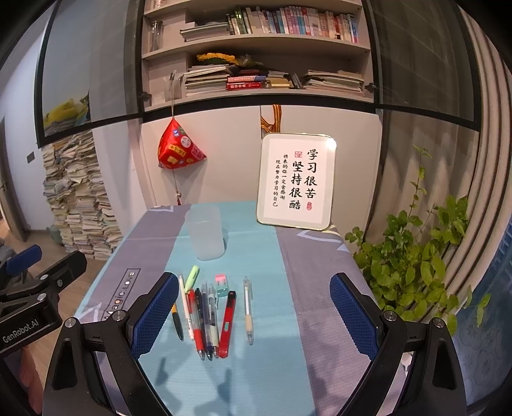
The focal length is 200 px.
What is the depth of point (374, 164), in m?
0.765
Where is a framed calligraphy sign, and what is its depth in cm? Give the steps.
Position in the image: (296, 181)
Edges: (259, 177), (334, 183)
Size in the image = √((334 - 259)² + (183 - 177)²) = 75 px
True size ≈ 19.2 cm
Distance from the camera = focal length × true size / size in the image = 200 × 19.2 / 75 = 51.2 cm
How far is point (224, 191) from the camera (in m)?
0.846
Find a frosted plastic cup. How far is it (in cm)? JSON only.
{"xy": [206, 232], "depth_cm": 37.2}
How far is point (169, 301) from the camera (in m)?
0.094
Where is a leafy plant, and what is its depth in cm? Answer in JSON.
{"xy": [416, 256], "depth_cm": 47.7}
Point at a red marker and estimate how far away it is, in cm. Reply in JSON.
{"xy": [228, 323], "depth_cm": 26.8}
